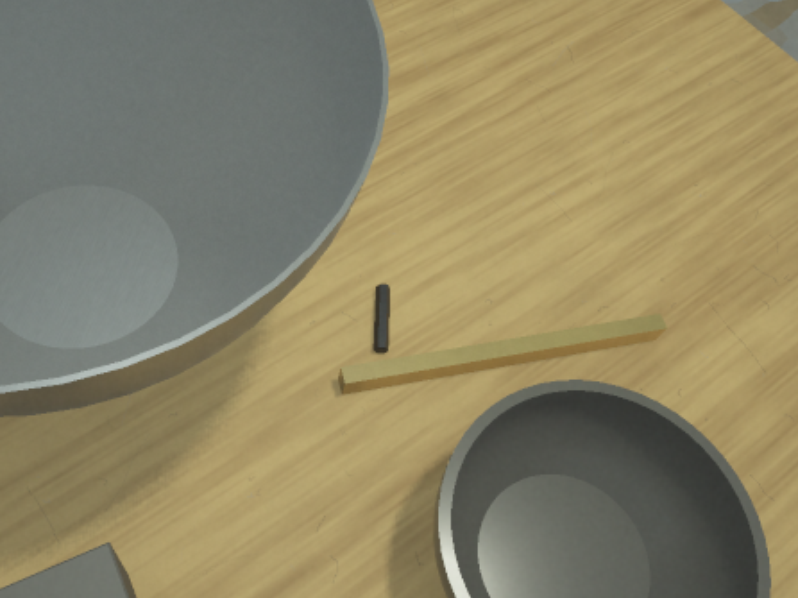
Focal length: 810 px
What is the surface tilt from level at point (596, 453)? approx. 48°
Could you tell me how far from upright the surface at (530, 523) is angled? approx. 90°
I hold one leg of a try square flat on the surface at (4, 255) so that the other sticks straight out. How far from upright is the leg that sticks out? approx. 0°
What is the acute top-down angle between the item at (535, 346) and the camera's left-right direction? approx. 15°
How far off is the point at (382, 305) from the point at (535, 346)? approx. 7.5 centimetres
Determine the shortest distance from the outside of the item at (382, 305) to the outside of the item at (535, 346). approx. 0.8 centimetres
